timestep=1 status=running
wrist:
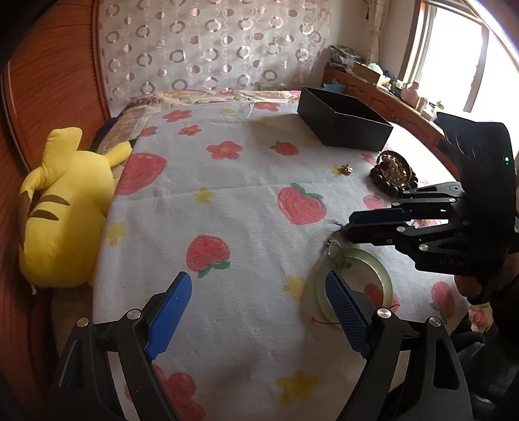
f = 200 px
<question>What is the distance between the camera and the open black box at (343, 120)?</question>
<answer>0.236 metres or so.</answer>
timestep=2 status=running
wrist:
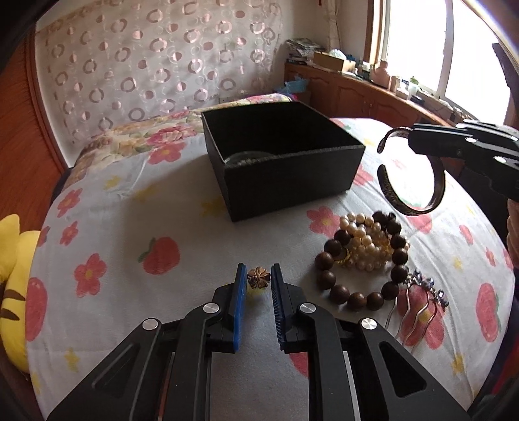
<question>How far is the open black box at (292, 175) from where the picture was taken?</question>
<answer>I'd estimate 0.148 metres.</answer>
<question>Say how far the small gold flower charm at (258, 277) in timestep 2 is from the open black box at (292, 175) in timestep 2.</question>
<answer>About 0.079 metres.</answer>
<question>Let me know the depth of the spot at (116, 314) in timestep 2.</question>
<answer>The camera is 0.109 metres from the spot at (116, 314) in timestep 2.</answer>
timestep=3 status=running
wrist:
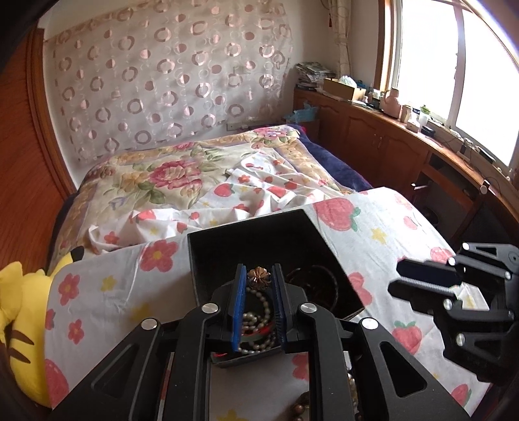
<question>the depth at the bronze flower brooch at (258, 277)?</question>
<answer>Roughly 0.127 metres.</answer>
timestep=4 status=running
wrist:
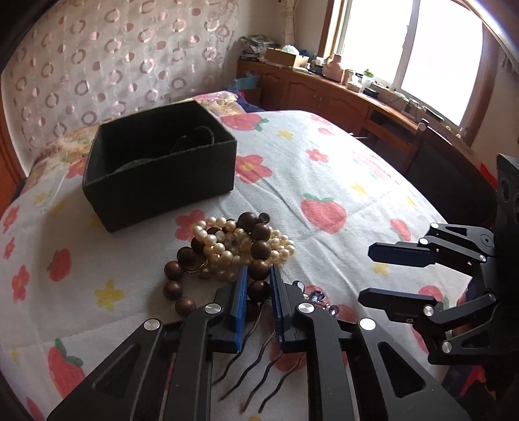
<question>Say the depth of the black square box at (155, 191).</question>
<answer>Around 0.142 metres.</answer>
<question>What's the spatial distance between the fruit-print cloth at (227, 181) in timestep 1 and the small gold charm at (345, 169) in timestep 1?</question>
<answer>Straight line: 0.150 metres.</answer>
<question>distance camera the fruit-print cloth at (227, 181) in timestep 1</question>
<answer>Somewhere near 0.201 metres.</answer>
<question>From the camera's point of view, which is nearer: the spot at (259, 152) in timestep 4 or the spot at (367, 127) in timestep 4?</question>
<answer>I'd say the spot at (259, 152) in timestep 4.</answer>
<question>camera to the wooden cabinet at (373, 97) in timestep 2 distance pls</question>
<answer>The depth is 1.055 metres.</answer>
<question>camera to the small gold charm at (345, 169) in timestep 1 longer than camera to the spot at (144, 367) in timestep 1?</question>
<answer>Yes.</answer>
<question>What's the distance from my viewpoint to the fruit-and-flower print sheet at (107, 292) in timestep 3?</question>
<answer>Close to 0.190 metres.</answer>
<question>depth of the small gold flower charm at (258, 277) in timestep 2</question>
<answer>0.125 metres or so.</answer>
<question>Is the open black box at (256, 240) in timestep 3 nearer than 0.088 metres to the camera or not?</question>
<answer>No.</answer>
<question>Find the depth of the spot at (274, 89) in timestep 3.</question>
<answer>The depth is 1.699 metres.</answer>
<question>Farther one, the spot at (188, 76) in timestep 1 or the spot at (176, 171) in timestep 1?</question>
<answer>The spot at (188, 76) in timestep 1 is more distant.</answer>
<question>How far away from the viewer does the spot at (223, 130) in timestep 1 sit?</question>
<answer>0.267 metres, roughly.</answer>
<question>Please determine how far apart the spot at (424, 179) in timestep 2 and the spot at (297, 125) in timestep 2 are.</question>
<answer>I'd say 0.214 metres.</answer>
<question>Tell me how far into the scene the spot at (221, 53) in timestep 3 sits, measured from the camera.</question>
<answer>Its depth is about 1.286 metres.</answer>
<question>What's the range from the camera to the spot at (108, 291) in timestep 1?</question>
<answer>Around 0.116 metres.</answer>
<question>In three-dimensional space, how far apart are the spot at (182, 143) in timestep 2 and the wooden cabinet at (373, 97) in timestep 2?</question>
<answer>~1.444 metres</answer>
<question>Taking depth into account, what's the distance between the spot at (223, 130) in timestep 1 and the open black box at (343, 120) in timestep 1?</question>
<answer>Somewhere around 0.175 metres.</answer>
